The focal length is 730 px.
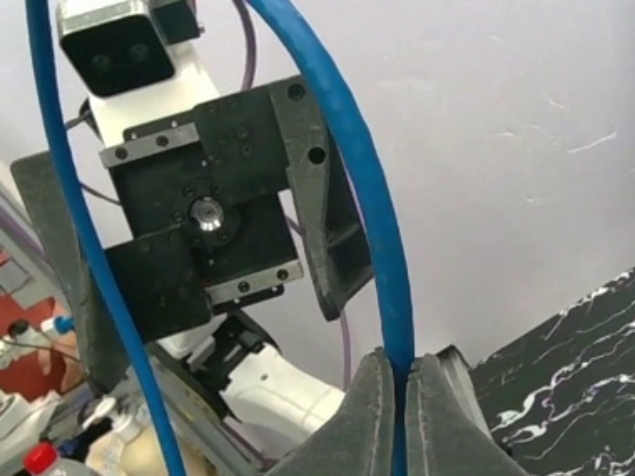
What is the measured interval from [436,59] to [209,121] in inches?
18.57

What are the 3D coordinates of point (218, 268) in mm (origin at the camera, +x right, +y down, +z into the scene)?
(-48, 15, 372)

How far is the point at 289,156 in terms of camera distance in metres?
0.329

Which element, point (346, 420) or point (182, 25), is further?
point (182, 25)

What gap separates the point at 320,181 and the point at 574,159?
56.8 centimetres

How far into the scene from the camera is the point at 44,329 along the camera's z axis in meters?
1.307

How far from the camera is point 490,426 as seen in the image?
2.412 ft

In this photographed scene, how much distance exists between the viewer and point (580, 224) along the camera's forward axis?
2.731 ft

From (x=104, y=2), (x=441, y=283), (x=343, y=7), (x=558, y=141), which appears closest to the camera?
(x=104, y=2)

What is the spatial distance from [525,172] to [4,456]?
1.027 m

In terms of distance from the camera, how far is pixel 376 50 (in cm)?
76.4

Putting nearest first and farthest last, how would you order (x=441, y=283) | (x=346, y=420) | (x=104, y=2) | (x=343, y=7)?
(x=346, y=420) → (x=104, y=2) → (x=343, y=7) → (x=441, y=283)

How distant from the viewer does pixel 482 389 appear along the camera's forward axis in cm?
79.5

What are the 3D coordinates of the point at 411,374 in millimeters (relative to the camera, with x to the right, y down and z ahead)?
(17, 24, 127)

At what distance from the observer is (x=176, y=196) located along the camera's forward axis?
1.211ft

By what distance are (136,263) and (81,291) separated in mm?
49

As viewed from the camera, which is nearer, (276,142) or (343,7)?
(276,142)

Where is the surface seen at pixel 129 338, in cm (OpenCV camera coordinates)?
(-8.1, 4.4, 32.8)

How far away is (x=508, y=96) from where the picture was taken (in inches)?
30.71

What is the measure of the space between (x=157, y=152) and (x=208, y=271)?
0.205 ft

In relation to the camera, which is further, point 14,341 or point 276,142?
point 14,341

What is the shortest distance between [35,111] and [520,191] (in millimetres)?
520

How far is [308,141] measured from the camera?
13.05 inches
